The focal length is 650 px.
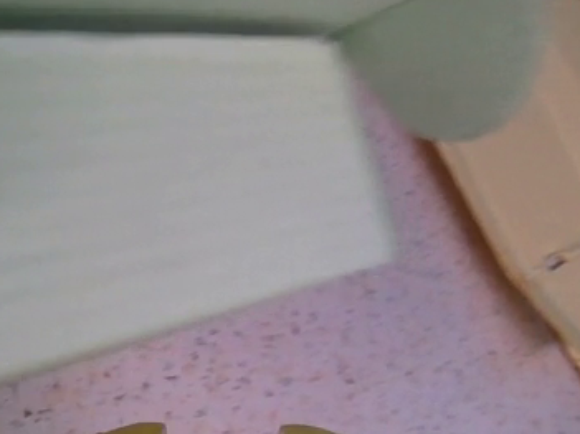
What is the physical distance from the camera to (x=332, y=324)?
0.234 meters

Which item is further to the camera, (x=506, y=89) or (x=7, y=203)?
(x=506, y=89)

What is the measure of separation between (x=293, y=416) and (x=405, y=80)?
13.2 cm

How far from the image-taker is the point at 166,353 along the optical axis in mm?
189

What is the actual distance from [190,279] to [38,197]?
22 mm

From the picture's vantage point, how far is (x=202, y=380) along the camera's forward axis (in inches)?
7.61

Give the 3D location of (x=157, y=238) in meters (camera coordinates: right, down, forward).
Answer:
(-0.016, 0.003, 0.079)

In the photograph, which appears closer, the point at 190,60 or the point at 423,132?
the point at 190,60

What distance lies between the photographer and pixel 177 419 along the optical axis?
184mm

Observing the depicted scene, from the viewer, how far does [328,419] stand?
0.217m

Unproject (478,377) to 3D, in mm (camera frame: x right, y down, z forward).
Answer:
(76, 65, 271)

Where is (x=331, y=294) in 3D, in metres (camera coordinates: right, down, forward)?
(0.015, 0.028, 0.239)

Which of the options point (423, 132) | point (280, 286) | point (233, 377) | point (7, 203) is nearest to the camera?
point (7, 203)

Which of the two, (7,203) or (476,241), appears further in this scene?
(476,241)

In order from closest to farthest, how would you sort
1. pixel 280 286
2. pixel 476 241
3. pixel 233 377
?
pixel 280 286 → pixel 233 377 → pixel 476 241

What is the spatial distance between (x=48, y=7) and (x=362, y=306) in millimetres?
194

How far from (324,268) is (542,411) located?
0.230 meters

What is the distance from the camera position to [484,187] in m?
0.325

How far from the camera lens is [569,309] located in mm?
323

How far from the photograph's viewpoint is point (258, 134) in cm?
9.2

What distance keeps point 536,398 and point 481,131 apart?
210mm

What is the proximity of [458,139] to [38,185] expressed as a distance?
7.6 centimetres

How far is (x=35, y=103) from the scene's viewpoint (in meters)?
0.070
